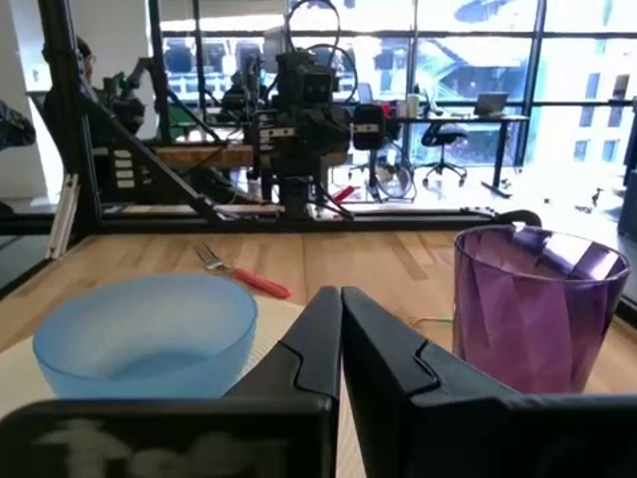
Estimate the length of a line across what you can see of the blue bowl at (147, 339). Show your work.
Actual size: about 16.4 cm
Opposite edges: (35, 335), (254, 335)
Size in the image = 254 - 35 = 219 px
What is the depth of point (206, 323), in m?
0.417
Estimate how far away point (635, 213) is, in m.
3.072
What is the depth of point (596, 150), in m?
4.549
